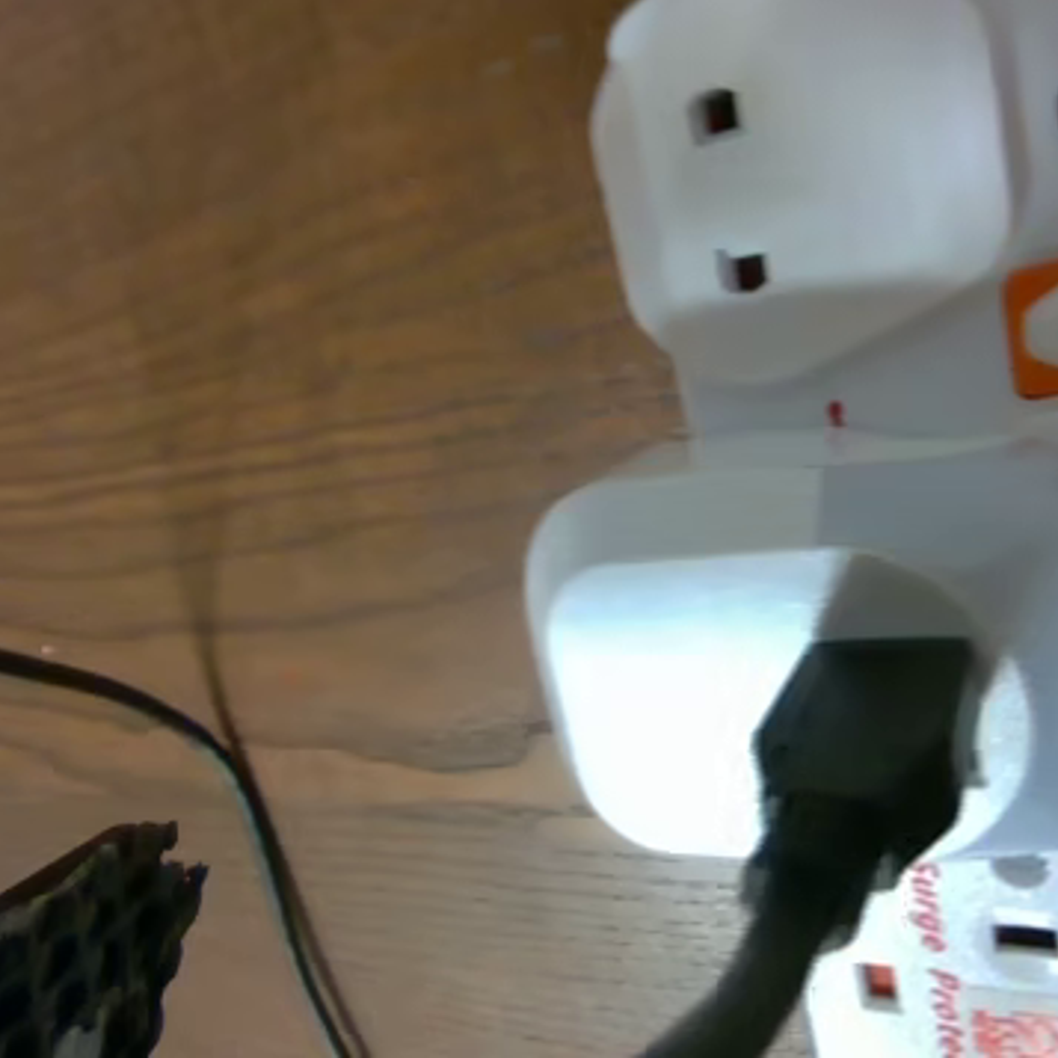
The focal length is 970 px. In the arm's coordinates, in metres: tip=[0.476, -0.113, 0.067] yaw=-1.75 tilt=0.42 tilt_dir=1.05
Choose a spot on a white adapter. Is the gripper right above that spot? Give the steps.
White adapter: pixel (689, 680)
Where the gripper would land: (675, 779)
Error right in the image ≈ 0.001 m
Error up in the image ≈ 0.013 m
Image right, in the arm's axes = (cos(yaw), sin(yaw)) = (cos(-1.75), sin(-1.75)) = (-0.178, -0.984)
Image up, in the arm's axes = (-sin(yaw), cos(yaw)) = (0.984, -0.178)
Move = error right × image right + error up × image up = 0.001 × (-0.178, -0.984) + 0.013 × (0.984, -0.178) = (0.013, -0.003) m
New position = tip + move = (0.476, -0.113) + (0.013, -0.003) = (0.489, -0.116) m
Distance to move = √(0.013² + (-0.003)²) = 0.013 m
Lined up (within 0.02 m)? 0.013 < 0.02, so yes
